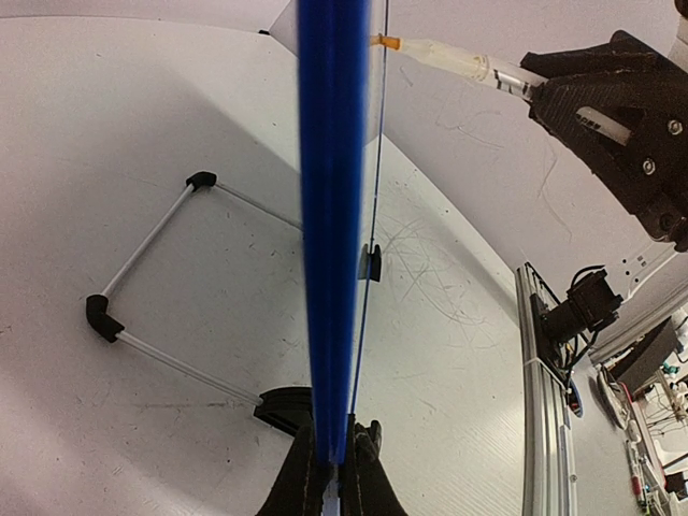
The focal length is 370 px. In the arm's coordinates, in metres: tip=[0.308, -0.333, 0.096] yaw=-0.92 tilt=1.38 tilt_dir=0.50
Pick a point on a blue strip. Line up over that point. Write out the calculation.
Blue strip: pixel (333, 26)
Going straight down, the gripper lands at: (212, 488)
Offset right in the picture ~ -0.058 m, after correcting for the viewing angle (in raw pixels, the point is right of the landing spot)
Offset up in the picture ~ -0.005 m, after correcting for the viewing angle (in raw pixels, the point is above the landing spot)
Picture right, in the arm's axes = (cos(yaw), sin(yaw)) = (cos(-0.92), sin(-0.92)) = (0.606, -0.796)
Picture up, in the arm's axes = (-sin(yaw), cos(yaw)) = (0.796, 0.606)
Move = offset right * picture right + offset up * picture up = -0.058 * (0.606, -0.796) + (-0.005) * (0.796, 0.606) = (-0.039, 0.043) m
Goal = tip + move = (0.308, -0.333) + (-0.039, 0.043) = (0.269, -0.290) m
Distance to move = sqrt((-0.039)**2 + 0.043**2) = 0.058 m
Already lined up (within 0.02 m)? 0.058 >= 0.02, so no
